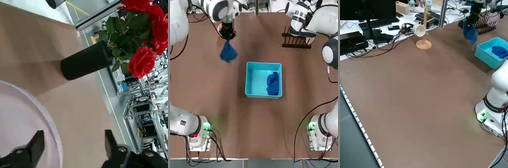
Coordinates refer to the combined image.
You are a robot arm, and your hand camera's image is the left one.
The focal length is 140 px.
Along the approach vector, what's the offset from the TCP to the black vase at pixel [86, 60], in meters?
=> 0.355 meters
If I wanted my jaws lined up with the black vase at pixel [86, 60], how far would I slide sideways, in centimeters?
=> 1.9 centimeters right
